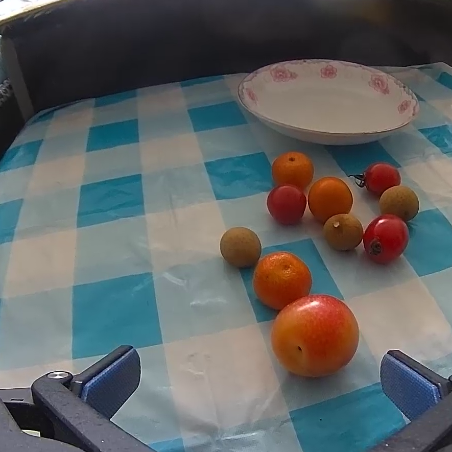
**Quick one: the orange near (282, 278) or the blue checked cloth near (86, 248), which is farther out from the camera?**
The blue checked cloth, it's more distant.

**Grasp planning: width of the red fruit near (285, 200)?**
It's about 2.6 centimetres across.

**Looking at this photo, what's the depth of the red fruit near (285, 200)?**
Roughly 25.1 centimetres from the viewpoint.

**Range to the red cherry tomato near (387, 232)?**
It's about 22.4 centimetres away.

